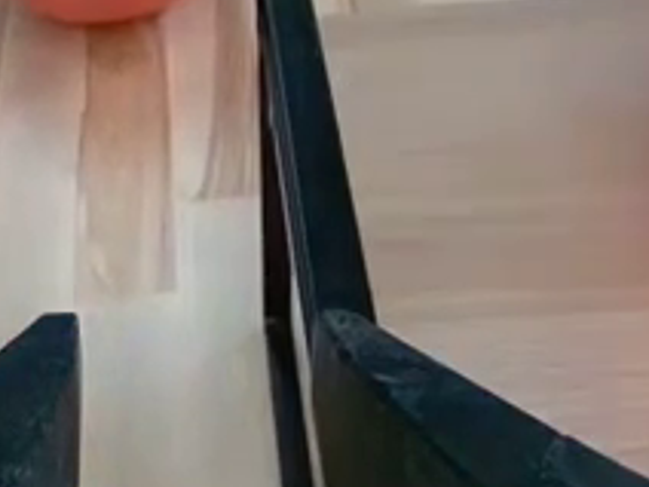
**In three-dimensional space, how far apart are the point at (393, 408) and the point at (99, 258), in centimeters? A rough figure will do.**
~35 centimetres

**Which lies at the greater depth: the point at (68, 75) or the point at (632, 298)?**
the point at (68, 75)

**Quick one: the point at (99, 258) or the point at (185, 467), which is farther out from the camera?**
the point at (99, 258)

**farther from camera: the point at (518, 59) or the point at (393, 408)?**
the point at (518, 59)

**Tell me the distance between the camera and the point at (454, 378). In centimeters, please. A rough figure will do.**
~9 centimetres

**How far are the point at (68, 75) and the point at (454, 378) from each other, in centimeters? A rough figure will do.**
~44 centimetres

